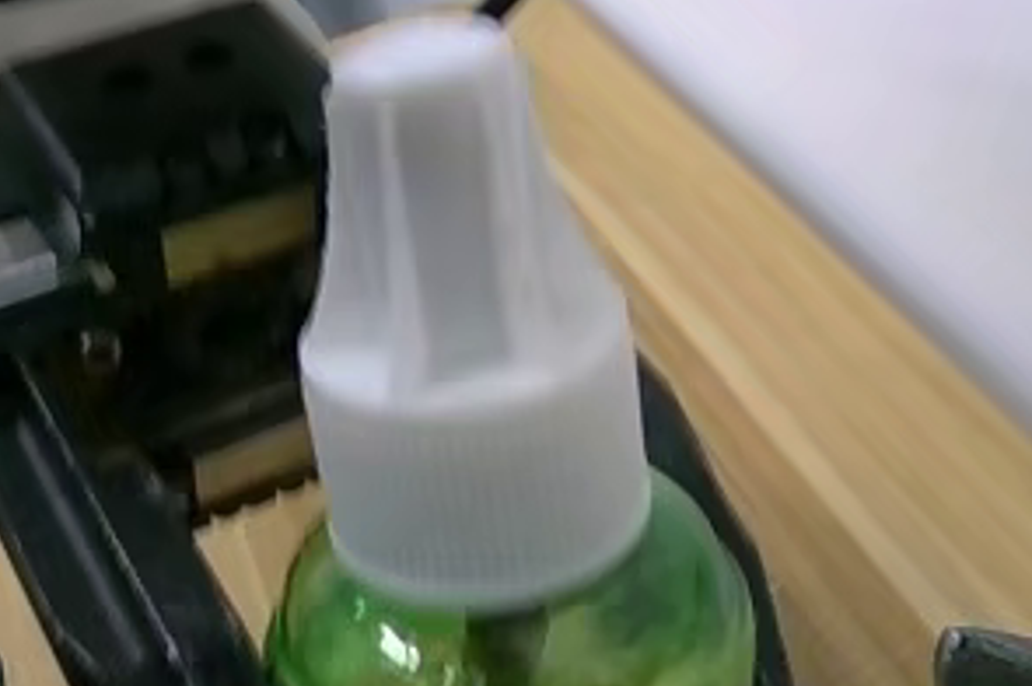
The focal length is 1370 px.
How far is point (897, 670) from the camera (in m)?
0.303
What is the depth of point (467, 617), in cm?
11.5
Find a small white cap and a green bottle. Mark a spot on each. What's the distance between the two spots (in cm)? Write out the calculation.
Small white cap: pixel (467, 355), depth ≈ 10.0 cm
Green bottle: pixel (512, 645), depth ≈ 11.4 cm
Difference in the image plane ≈ 2.3 cm
Depth difference = 11.4 − 10.0 = 1.4 cm
Straight-line distance = √(difference in the image plane² + depth difference²) = √(2.3² + 1.4²) = 2.7 cm
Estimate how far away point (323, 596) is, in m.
0.127
